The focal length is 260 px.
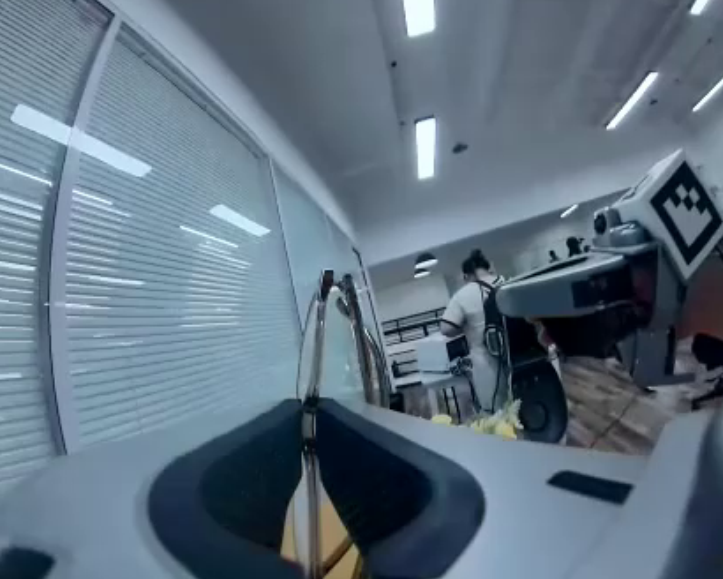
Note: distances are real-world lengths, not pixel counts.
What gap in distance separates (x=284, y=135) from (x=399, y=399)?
303.4 centimetres

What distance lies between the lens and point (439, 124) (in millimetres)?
3296

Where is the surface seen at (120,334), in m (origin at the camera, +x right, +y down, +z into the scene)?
(-0.489, 0.105, 0.411)

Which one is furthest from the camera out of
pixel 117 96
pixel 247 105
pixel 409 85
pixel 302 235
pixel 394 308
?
pixel 394 308

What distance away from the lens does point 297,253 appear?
4.976 feet

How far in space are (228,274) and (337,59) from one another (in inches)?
90.14

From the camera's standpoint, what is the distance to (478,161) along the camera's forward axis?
4.049 metres

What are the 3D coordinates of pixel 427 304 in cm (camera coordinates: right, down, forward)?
(131.3, 30.1, 535.0)

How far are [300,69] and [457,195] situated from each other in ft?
10.031

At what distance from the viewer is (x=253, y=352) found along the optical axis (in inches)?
34.74

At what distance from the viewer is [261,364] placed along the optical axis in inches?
36.16

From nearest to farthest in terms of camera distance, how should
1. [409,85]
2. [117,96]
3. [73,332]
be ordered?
[73,332], [117,96], [409,85]

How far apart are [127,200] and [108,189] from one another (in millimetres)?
57

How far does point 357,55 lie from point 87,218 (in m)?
2.577

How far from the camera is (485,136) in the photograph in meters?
3.708

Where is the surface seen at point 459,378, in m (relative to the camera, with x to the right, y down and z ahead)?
(0.659, 0.589, 1.748)

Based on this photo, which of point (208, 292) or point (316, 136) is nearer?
point (208, 292)

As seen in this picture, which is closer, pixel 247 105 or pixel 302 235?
pixel 247 105

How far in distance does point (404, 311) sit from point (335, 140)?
137.08 inches

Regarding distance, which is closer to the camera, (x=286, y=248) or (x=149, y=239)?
(x=149, y=239)

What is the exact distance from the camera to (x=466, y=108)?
308.4 cm

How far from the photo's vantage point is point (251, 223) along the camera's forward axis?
107.5cm

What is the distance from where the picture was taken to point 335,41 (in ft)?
5.666
